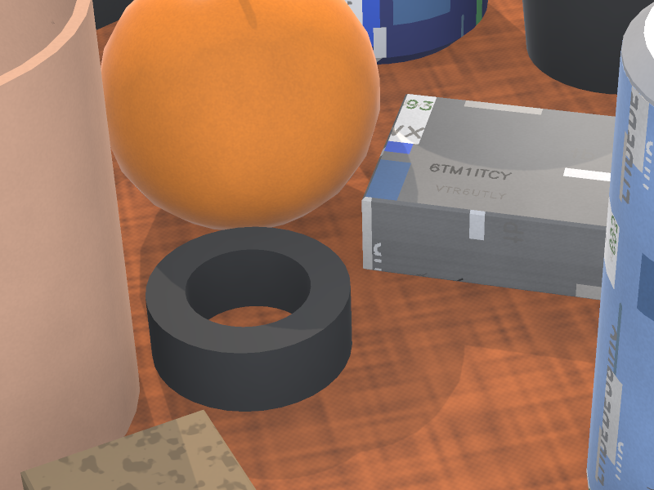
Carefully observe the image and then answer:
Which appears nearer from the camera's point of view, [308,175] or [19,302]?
[19,302]

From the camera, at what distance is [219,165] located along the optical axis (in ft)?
1.49

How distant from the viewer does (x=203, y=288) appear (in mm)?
458

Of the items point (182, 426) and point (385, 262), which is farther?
point (385, 262)

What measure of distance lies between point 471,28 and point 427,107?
0.08 metres

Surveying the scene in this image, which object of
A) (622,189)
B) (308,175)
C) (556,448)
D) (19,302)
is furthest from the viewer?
(308,175)

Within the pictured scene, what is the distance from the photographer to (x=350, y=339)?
0.45 metres

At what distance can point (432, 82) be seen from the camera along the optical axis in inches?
21.98

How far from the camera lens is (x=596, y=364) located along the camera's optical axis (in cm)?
38.6

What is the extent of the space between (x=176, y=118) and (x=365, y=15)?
0.385ft

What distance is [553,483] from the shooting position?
0.41 m

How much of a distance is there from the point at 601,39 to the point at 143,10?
0.15 m

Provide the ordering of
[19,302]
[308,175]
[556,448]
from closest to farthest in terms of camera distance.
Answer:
[19,302] → [556,448] → [308,175]

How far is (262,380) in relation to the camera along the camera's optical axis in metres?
0.43

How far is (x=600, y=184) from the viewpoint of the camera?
1.533ft

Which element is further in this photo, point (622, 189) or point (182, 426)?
point (182, 426)

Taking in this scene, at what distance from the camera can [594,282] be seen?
463 millimetres

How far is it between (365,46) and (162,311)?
0.10m

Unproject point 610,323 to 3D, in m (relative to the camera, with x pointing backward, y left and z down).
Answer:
(-0.367, -0.059, 0.017)

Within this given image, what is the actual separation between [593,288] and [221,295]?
0.10 meters

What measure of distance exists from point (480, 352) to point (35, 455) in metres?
0.12

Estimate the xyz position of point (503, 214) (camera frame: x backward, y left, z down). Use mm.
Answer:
(-458, -46, -8)

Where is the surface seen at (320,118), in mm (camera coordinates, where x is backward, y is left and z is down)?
(-458, 2, -33)
